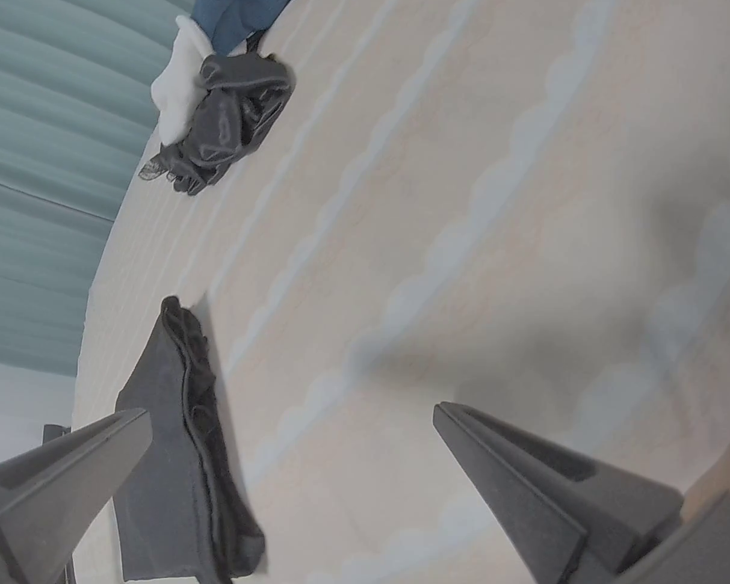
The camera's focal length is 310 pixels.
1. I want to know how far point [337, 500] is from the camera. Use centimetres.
13 cm
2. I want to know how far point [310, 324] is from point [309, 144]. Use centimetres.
13 cm
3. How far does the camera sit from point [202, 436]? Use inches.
7 in
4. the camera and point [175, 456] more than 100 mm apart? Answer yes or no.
Yes
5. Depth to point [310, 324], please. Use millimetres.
165 mm
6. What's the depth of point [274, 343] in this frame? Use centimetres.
18 cm
